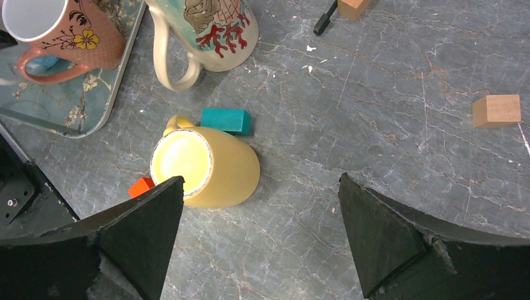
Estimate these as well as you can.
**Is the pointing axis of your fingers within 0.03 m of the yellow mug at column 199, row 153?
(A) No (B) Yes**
A

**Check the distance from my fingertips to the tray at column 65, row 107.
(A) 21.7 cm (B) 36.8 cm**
B

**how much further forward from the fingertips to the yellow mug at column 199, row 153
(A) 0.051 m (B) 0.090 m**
A

